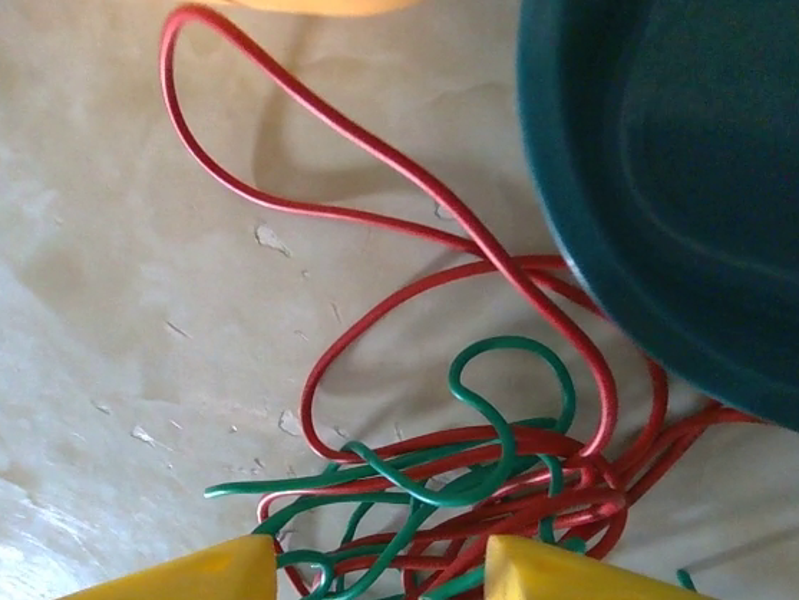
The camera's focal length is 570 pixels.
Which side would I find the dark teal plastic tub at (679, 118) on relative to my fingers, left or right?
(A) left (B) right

(B)

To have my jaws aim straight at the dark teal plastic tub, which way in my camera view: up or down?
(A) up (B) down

(A)

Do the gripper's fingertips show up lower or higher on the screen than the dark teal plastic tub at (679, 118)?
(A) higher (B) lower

(B)

